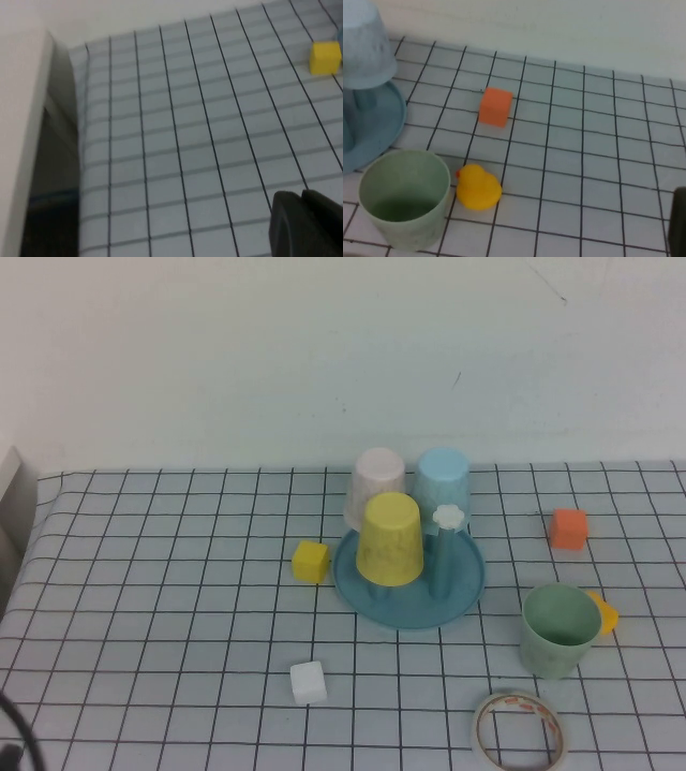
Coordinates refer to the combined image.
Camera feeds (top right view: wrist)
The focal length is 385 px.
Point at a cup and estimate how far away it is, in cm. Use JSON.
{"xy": [403, 197], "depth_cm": 40.1}
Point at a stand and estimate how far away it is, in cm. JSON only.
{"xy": [371, 126], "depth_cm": 47.5}
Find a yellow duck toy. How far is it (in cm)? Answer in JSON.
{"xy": [477, 188], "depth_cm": 41.3}
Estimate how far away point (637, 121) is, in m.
0.558
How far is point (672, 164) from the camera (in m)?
0.514
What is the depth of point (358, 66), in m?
0.422
